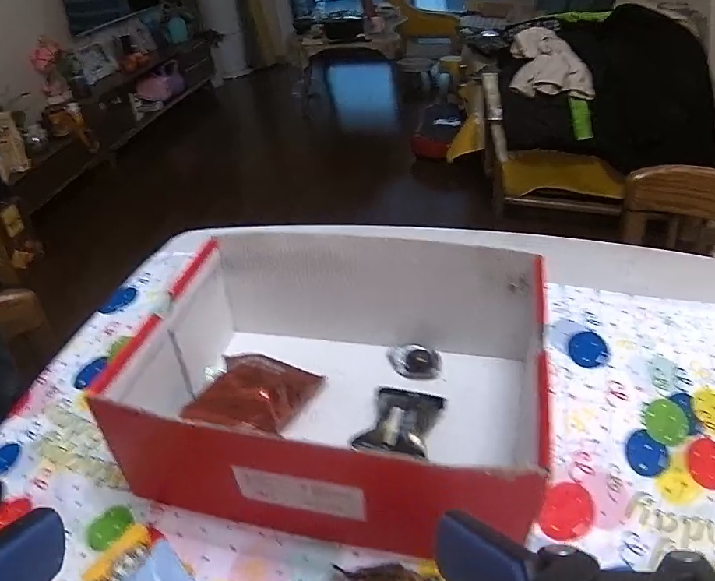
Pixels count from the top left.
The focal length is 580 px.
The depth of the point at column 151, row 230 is 238 centimeters.
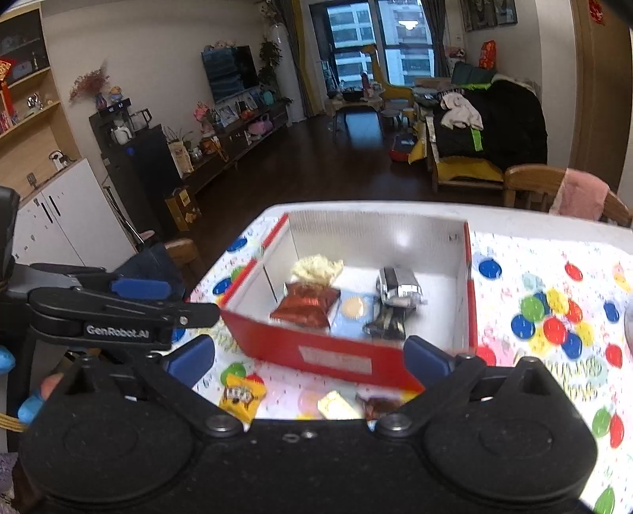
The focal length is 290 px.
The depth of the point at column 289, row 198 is 233 centimeters.
